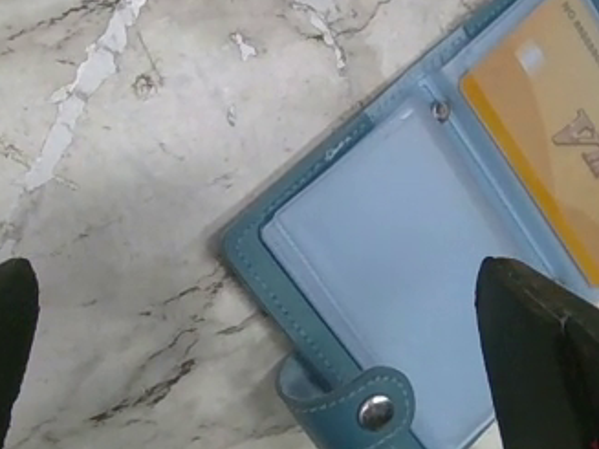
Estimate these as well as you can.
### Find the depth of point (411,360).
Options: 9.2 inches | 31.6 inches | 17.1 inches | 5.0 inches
9.2 inches

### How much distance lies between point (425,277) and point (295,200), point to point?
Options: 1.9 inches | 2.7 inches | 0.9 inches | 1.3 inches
1.9 inches

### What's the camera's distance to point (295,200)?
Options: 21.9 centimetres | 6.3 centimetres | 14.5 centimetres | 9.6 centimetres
21.9 centimetres

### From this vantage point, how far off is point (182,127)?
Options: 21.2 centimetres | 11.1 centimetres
21.2 centimetres

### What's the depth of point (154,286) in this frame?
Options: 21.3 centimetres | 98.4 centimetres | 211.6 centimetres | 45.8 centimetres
21.3 centimetres

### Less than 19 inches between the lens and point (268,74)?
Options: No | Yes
Yes

